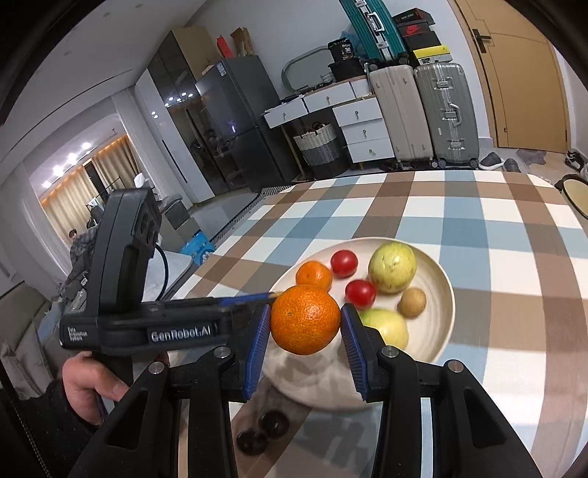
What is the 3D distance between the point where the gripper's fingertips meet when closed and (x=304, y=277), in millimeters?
133

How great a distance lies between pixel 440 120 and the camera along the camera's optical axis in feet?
3.776

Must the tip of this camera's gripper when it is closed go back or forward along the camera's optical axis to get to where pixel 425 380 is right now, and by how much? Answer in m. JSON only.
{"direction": "back", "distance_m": 0.063}

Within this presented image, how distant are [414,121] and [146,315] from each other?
5.875ft

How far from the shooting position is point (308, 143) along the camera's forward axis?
1812mm

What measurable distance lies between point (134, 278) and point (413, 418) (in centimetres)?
13.8

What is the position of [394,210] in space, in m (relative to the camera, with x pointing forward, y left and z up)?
(0.372, -0.159, 0.077)

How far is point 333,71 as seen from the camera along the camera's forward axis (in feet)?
4.342

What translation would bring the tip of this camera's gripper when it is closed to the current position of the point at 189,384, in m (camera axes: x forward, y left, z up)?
(-0.066, 0.042, -0.010)

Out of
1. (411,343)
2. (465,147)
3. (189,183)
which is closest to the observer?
(411,343)

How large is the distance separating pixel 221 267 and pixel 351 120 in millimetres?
1619

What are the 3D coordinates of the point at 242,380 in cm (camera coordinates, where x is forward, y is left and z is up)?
(6.6, 2.1, -4.3)

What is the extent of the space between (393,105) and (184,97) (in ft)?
8.136

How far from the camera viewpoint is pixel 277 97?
198.3 centimetres

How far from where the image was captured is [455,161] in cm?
128.0

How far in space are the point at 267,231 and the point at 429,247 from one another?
13.14 inches

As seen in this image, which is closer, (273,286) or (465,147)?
(273,286)

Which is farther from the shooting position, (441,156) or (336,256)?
(441,156)

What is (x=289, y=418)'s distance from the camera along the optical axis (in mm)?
167

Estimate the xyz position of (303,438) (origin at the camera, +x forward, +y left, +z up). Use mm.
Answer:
(147, 0, -159)

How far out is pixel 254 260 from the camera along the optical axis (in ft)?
1.356

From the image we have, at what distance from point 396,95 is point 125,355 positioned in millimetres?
1790

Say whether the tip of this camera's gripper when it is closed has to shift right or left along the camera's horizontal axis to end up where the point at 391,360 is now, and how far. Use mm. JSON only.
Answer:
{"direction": "right", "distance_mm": 31}

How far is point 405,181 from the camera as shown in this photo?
0.429m

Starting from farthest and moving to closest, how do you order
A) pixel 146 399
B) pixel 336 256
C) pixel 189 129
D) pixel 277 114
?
1. pixel 189 129
2. pixel 277 114
3. pixel 336 256
4. pixel 146 399

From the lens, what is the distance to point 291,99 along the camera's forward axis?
63.77 inches

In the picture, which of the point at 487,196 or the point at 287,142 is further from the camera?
the point at 287,142
